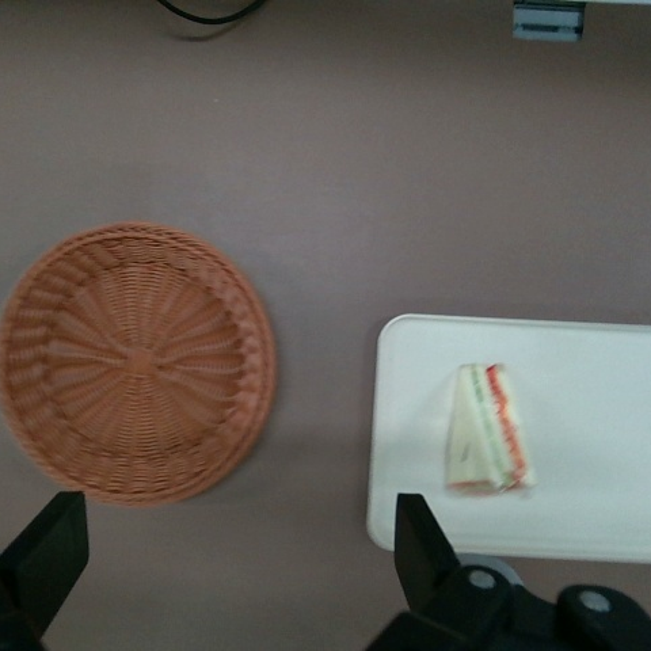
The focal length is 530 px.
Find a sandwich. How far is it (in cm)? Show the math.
Pixel: (487, 430)
Opposite edges: (490, 365), (490, 492)
Apparent span = 492 - 365 = 127 px
Actual span ≈ 14.5 cm
Depth = focal length * actual span / apparent span = 530 * 14.5 / 127 = 60.5 cm
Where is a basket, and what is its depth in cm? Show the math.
Pixel: (134, 365)
Opposite edges: (135, 223), (135, 505)
Apparent span = 505 - 223 = 282 px
Actual span ≈ 28.9 cm
Depth = focal length * actual span / apparent span = 530 * 28.9 / 282 = 54.3 cm
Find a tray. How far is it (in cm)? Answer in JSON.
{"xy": [605, 516], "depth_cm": 59.3}
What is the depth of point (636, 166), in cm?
58.6
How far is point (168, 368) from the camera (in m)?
0.576
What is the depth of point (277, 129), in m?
0.587
